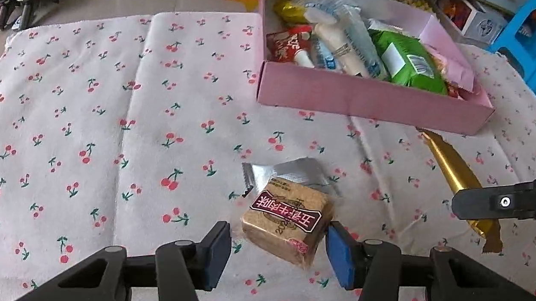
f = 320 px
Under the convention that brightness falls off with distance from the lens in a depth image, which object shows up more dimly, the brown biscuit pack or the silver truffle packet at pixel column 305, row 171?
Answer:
the silver truffle packet
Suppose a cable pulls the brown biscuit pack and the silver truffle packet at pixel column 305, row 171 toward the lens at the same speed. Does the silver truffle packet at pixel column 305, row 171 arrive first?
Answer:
no
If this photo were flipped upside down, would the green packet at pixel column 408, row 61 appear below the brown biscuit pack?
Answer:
yes
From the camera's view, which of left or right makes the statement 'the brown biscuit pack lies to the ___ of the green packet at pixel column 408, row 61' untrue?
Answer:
right
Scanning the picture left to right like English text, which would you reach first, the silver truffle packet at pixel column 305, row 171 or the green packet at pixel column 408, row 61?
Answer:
the silver truffle packet
